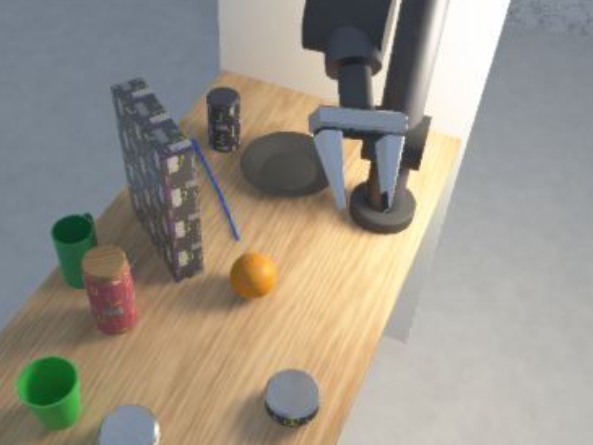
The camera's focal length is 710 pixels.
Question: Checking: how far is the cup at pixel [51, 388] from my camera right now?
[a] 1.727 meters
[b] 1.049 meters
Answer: [b] 1.049 meters

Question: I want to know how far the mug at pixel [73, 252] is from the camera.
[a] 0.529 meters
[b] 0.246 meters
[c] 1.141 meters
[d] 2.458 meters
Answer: [c] 1.141 meters

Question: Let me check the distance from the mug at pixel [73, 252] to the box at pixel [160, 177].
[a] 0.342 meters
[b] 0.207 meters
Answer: [b] 0.207 meters

